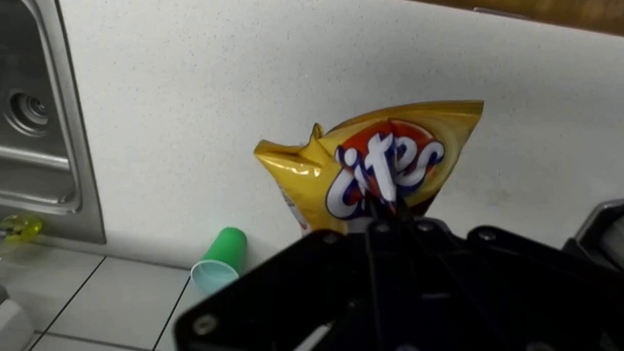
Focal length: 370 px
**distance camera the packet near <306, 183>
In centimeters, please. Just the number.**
16.9

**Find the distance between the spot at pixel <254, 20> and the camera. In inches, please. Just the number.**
22.0

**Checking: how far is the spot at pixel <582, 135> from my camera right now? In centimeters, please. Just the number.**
60.0

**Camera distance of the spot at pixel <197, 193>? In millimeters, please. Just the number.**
743

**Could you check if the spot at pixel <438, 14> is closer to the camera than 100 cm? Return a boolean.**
True

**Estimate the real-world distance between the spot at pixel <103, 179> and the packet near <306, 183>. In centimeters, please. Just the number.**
71.4

